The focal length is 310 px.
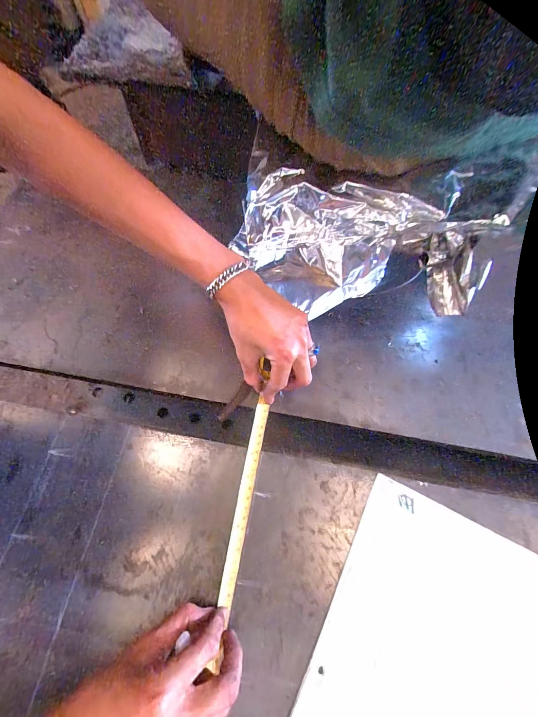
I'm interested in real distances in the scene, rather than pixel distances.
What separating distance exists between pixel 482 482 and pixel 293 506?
21.8cm

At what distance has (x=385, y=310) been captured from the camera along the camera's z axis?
1.466 ft

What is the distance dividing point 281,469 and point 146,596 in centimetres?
18.1

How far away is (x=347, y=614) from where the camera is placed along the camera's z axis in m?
0.305

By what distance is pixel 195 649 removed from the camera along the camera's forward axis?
9.85 inches

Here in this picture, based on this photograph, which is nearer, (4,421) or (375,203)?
(375,203)

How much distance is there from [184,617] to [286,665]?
4.08 inches

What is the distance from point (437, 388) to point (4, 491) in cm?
52.4

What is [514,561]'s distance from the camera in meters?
0.321

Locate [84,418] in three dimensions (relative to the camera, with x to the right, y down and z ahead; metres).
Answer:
(-0.221, 0.072, 0.378)

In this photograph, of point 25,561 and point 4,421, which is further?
point 4,421

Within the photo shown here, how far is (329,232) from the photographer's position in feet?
1.097

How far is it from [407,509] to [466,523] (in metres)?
0.061

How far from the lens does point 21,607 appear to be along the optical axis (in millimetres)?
305

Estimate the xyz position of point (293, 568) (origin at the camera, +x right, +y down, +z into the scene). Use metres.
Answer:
(0.025, 0.212, 0.319)

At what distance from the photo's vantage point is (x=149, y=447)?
0.366 metres

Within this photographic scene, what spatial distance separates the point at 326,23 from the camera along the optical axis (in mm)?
220

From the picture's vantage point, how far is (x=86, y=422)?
37.6 centimetres

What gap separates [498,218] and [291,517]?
0.351m

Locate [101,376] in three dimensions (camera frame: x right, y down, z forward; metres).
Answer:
(-0.214, 0.023, 0.403)

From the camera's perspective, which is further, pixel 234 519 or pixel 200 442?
pixel 200 442
